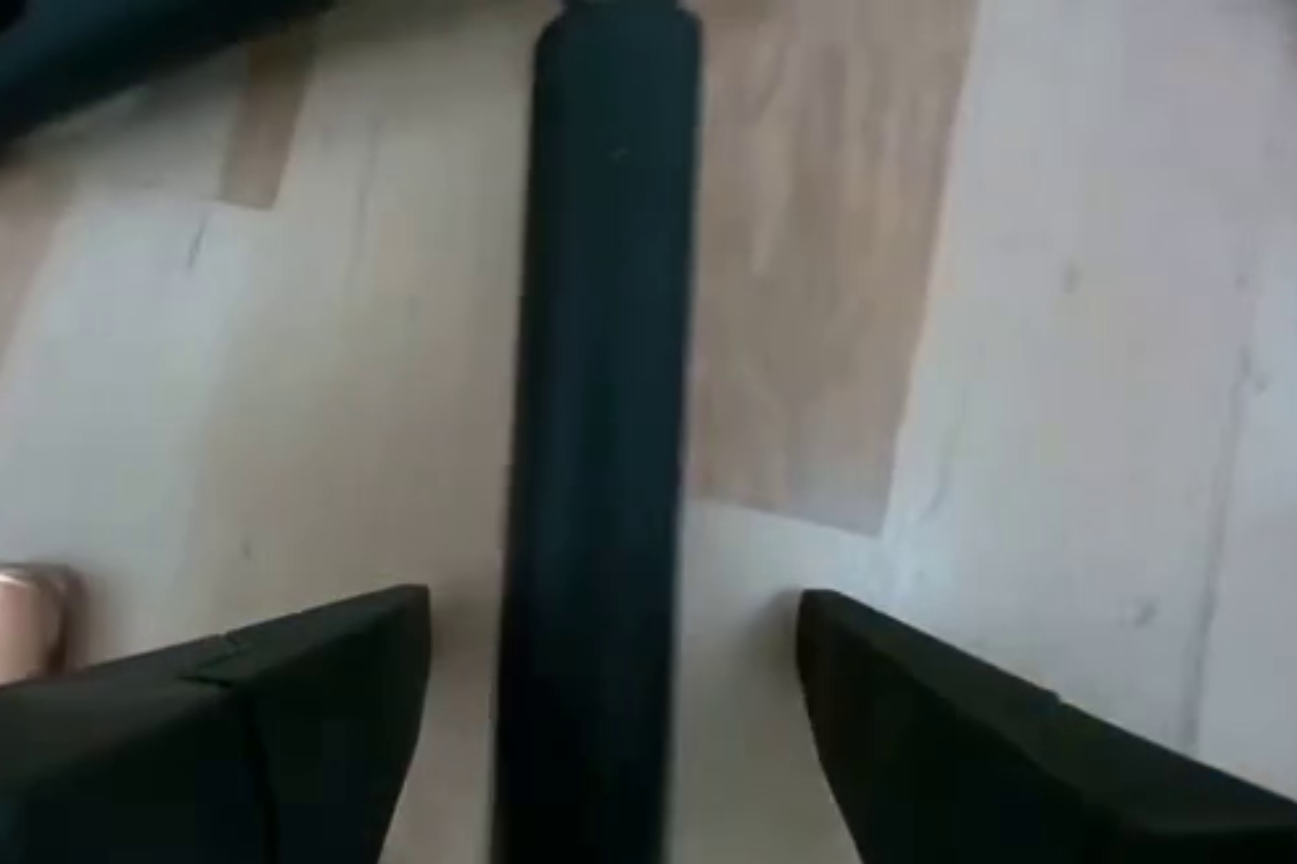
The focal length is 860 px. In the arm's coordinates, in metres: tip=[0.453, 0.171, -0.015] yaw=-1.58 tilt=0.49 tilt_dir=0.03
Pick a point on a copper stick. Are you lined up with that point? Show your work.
Copper stick: at (19, 627)
Where the gripper would land: (616, 624)
Error right in the image ≈ -0.073 m
Error up in the image ≈ -0.001 m
Image right, in the arm's axes = (cos(yaw), sin(yaw)) = (cos(-1.58), sin(-1.58)) = (-0.009, -1.000)
Image up, in the arm's axes = (-sin(yaw), cos(yaw)) = (1.000, -0.009)
Move = error right × image right + error up × image up = -0.073 × (-0.009, -1.000) + (-0.001) × (1.000, -0.009) = (0.000, 0.073) m
Goal = tip + move = (0.453, 0.171) + (0.000, 0.073) = (0.453, 0.244) m
Length of the move = √(0.000² + 0.073²) = 0.073 m
Lined up (within 0.02 m)? 0.073 ≥ 0.02, so no
